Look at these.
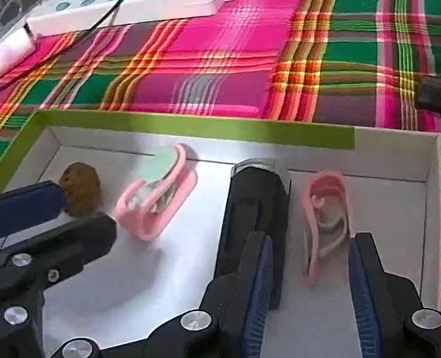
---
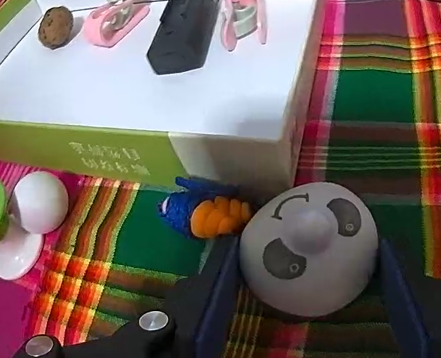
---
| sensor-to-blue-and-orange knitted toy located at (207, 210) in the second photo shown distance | 12.9 cm. |
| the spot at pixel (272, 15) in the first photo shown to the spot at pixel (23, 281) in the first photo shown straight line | 27.6 cm. |
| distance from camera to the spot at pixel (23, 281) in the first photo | 11.2 cm. |
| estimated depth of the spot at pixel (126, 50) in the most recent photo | 22.6 cm. |
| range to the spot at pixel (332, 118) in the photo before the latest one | 21.6 cm. |
